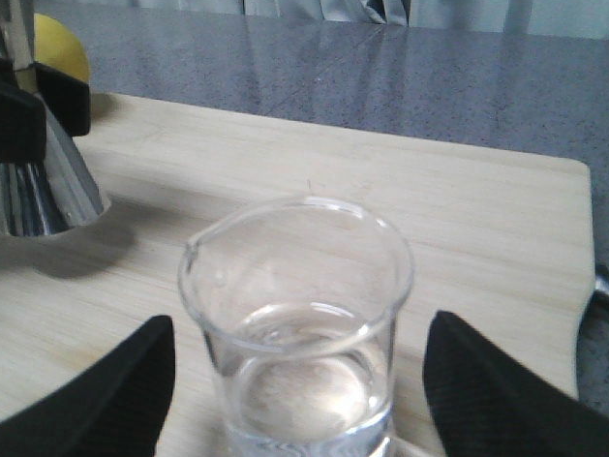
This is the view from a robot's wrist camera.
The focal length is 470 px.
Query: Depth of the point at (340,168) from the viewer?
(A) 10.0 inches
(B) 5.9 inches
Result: A
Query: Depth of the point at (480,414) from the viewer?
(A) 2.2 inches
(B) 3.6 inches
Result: B
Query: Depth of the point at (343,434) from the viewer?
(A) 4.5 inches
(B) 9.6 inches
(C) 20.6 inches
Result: A
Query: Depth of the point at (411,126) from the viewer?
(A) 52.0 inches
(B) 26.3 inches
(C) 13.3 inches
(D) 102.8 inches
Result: C
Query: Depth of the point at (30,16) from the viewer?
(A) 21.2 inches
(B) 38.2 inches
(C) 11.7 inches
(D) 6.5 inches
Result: D
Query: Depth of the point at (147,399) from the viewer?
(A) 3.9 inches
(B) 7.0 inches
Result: A
